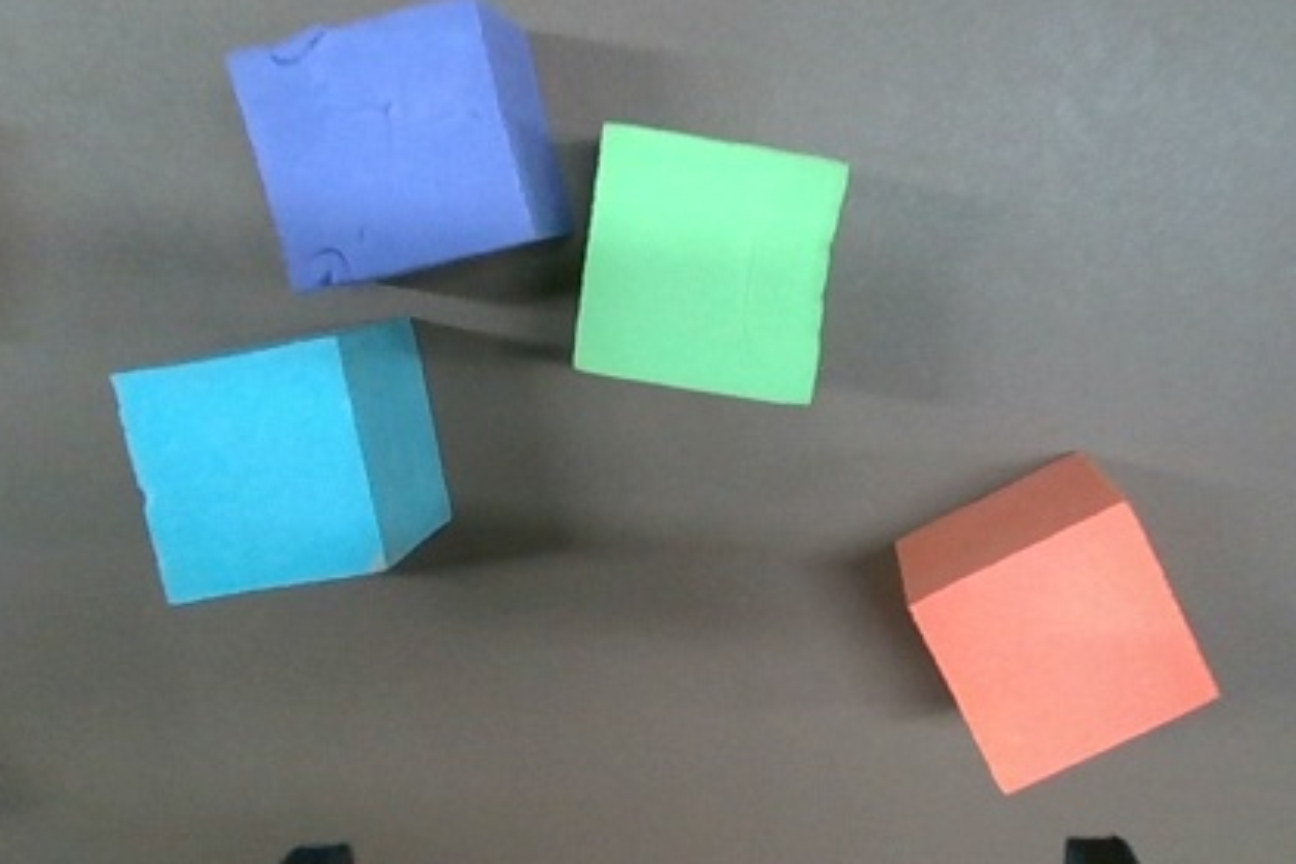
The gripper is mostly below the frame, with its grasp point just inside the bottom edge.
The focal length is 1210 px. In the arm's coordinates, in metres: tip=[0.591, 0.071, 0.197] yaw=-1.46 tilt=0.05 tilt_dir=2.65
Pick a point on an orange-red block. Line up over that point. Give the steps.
Orange-red block: pixel (1045, 610)
Going straight down, the gripper lands at: (770, 514)
Gap right in the picture: about 0.071 m
Gap up in the picture: about -0.012 m
Picture right, in the arm's axes = (cos(yaw), sin(yaw)) = (cos(-1.46), sin(-1.46)) = (0.111, -0.994)
Picture up, in the arm's axes = (-sin(yaw), cos(yaw)) = (0.994, 0.111)
Move = gap right * picture right + gap up * picture up = 0.071 * (0.111, -0.994) + (-0.012) * (0.994, 0.111) = (-0.004, -0.072) m
New position = tip + move = (0.591, 0.071) + (-0.004, -0.072) = (0.587, -0.001) m
Length of the move = sqrt((-0.004)^2 + (-0.072)^2) = 0.072 m
Lined up already (within 0.02 m)? 0.072 >= 0.02, so no
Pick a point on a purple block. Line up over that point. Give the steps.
Purple block: pixel (396, 128)
Going straight down, the gripper lands at: (770, 514)
Gap right in the picture: about -0.085 m
Gap up in the picture: about 0.109 m
Picture right, in the arm's axes = (cos(yaw), sin(yaw)) = (cos(-1.46), sin(-1.46)) = (0.111, -0.994)
Picture up, in the arm's axes = (-sin(yaw), cos(yaw)) = (0.994, 0.111)
Move = gap right * picture right + gap up * picture up = -0.085 * (0.111, -0.994) + 0.109 * (0.994, 0.111) = (0.099, 0.097) m
New position = tip + move = (0.591, 0.071) + (0.099, 0.097) = (0.690, 0.168) m
Length of the move = sqrt(0.099^2 + 0.097^2) = 0.139 m
Lined up already (within 0.02 m)? 0.139 >= 0.02, so no
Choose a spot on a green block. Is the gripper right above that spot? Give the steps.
Green block: pixel (713, 231)
Going straight down, the gripper lands at: (770, 514)
Gap right in the picture: about -0.010 m
Gap up in the picture: about 0.084 m
Picture right, in the arm's axes = (cos(yaw), sin(yaw)) = (cos(-1.46), sin(-1.46)) = (0.111, -0.994)
Picture up, in the arm's axes = (-sin(yaw), cos(yaw)) = (0.994, 0.111)
Move = gap right * picture right + gap up * picture up = -0.010 * (0.111, -0.994) + 0.084 * (0.994, 0.111) = (0.082, 0.019) m
New position = tip + move = (0.591, 0.071) + (0.082, 0.019) = (0.673, 0.090) m
Length of the move = sqrt(0.082^2 + 0.019^2) = 0.084 m
Lined up (within 0.02 m)? 0.084 >= 0.02, so no
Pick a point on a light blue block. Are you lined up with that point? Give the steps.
Light blue block: pixel (284, 461)
Going straight down, the gripper lands at: (770, 514)
Gap right in the picture: about -0.118 m
Gap up in the picture: about 0.029 m
Picture right, in the arm's axes = (cos(yaw), sin(yaw)) = (cos(-1.46), sin(-1.46)) = (0.111, -0.994)
Picture up, in the arm's axes = (-sin(yaw), cos(yaw)) = (0.994, 0.111)
Move = gap right * picture right + gap up * picture up = -0.118 * (0.111, -0.994) + 0.029 * (0.994, 0.111) = (0.016, 0.121) m
New position = tip + move = (0.591, 0.071) + (0.016, 0.121) = (0.607, 0.192) m
Length of the move = sqrt(0.016^2 + 0.121^2) = 0.122 m
Lined up (within 0.02 m)? 0.122 >= 0.02, so no
